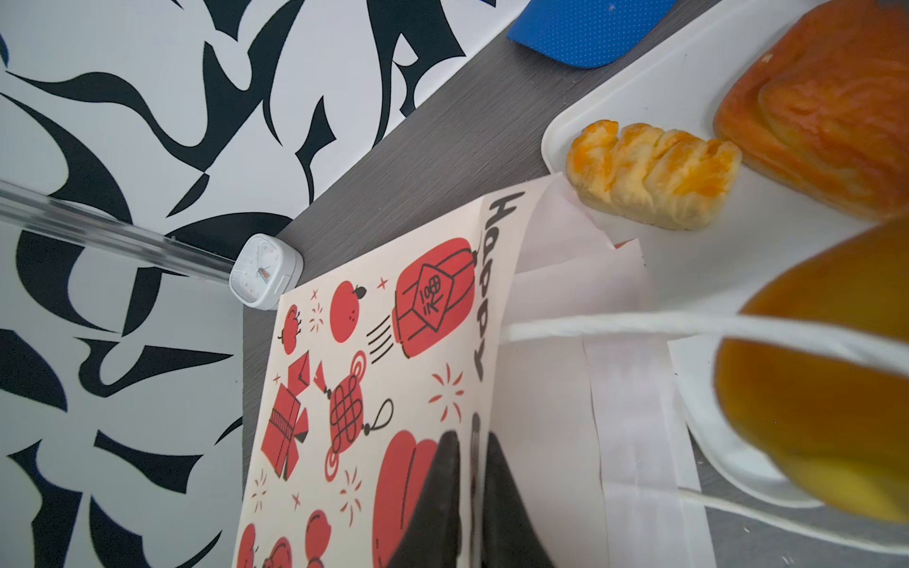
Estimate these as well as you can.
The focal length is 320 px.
lateral and vertical gripper move to the blue cap at (x=582, y=32): 4.6 inches right / 5.7 inches up
lateral correction for the white tray at (x=711, y=267): right
forward gap from the fingertips along the approach axis to the white tray at (x=711, y=267): 5.3 inches
